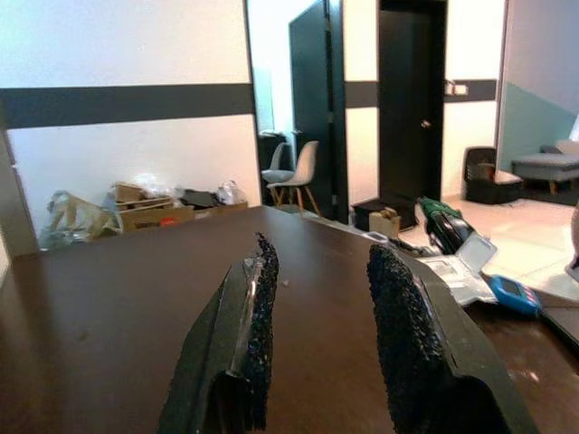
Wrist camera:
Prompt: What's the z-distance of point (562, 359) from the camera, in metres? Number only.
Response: 0.352

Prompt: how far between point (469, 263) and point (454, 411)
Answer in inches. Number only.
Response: 18.7

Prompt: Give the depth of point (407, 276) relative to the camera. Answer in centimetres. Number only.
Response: 8.9

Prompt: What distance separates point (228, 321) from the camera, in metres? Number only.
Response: 0.077

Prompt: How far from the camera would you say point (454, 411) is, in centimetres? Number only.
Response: 6.8

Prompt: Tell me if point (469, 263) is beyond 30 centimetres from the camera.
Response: yes

